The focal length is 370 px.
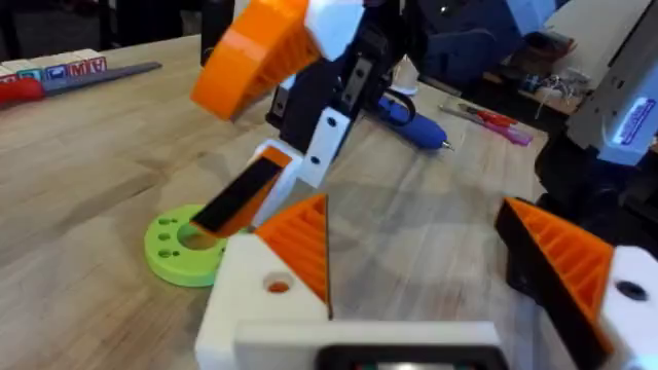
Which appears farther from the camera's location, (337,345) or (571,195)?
(571,195)

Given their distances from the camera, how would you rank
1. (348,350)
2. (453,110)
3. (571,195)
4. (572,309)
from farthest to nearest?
(453,110) → (571,195) → (572,309) → (348,350)

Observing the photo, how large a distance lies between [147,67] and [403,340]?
66.2 centimetres

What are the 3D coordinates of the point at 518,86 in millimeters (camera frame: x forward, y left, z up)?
(1987, -1022, 541)

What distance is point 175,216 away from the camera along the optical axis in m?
0.349

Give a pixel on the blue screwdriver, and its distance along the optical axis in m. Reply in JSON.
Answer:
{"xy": [417, 121], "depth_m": 0.630}

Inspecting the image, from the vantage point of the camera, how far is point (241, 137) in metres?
0.527

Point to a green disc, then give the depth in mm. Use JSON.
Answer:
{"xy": [184, 245], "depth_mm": 345}

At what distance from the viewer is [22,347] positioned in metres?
0.248

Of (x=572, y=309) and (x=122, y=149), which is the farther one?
(x=122, y=149)

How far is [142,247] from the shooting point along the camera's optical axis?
336 millimetres

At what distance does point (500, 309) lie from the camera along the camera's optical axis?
38.7cm

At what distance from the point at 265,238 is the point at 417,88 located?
828 mm

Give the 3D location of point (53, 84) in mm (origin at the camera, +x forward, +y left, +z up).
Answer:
(497, 361, 138)

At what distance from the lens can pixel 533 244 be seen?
0.454 ft

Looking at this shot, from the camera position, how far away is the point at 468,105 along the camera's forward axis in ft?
2.863

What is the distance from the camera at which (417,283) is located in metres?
0.388

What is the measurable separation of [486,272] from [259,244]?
0.375m

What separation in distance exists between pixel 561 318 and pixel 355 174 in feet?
1.352
